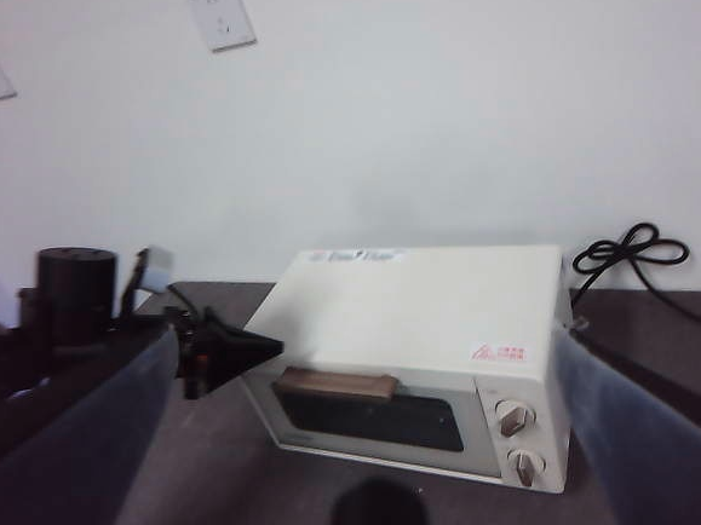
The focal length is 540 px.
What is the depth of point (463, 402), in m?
0.540
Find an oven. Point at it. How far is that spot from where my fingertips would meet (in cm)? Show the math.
Where the fingertips would meet: pixel (371, 337), depth ≈ 13.4 cm
Oven: pixel (424, 355), depth ≈ 54.4 cm
Forward = object depth − fingertip depth = 54.4 − 13.4 = 41.0 cm
Right of the fingertips ≈ 5.3 cm
Down from the fingertips ≈ 9.7 cm
Total distance = √(forward² + right² + down²) = √(41.0² + 5.3² + 9.7²) = 42.5 cm
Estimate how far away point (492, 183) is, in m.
0.814
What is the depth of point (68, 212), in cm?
121.6
